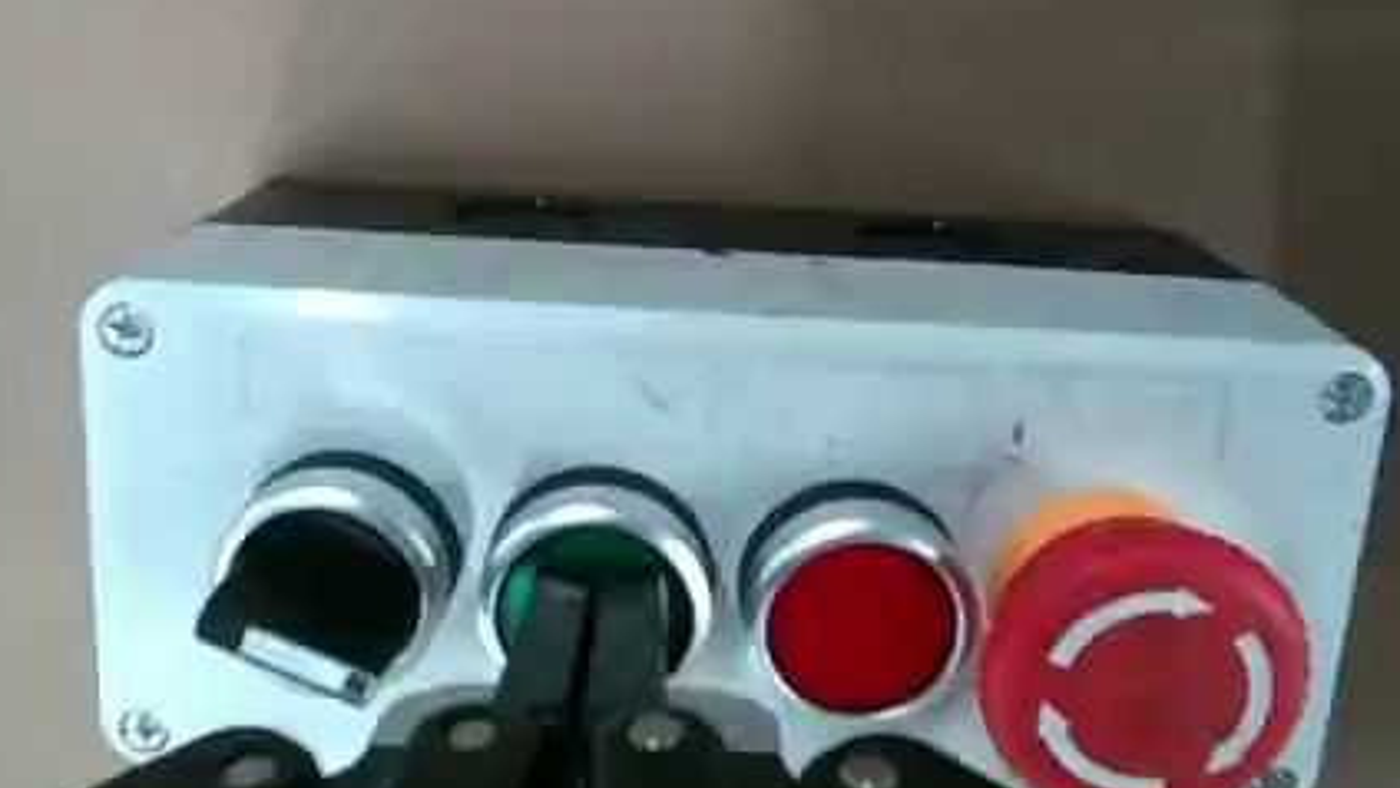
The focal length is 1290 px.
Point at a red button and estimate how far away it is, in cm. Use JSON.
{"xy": [862, 610], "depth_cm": 15.8}
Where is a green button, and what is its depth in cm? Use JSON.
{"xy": [597, 561], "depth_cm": 15.8}
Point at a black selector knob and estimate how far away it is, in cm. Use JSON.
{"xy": [322, 567], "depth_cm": 15.5}
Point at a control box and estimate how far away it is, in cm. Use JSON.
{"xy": [726, 541], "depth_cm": 16.6}
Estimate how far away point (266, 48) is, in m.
0.220
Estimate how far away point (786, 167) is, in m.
0.224
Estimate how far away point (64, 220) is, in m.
0.227
